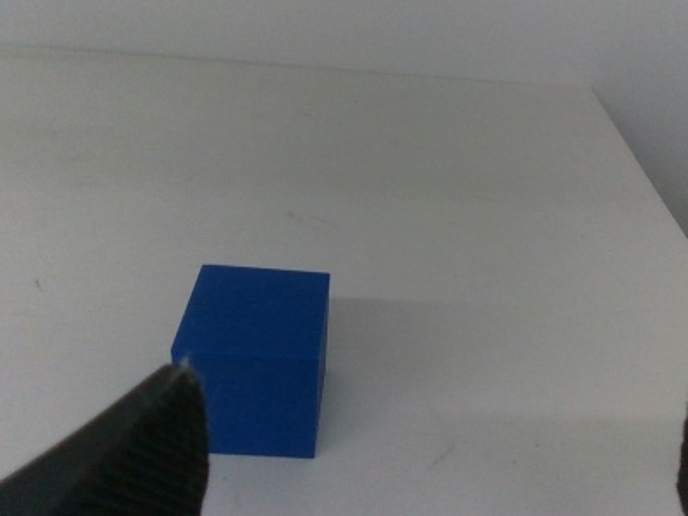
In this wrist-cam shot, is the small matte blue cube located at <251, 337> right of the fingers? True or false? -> false
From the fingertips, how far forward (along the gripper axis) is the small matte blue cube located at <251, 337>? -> Approx. 5.5 inches.
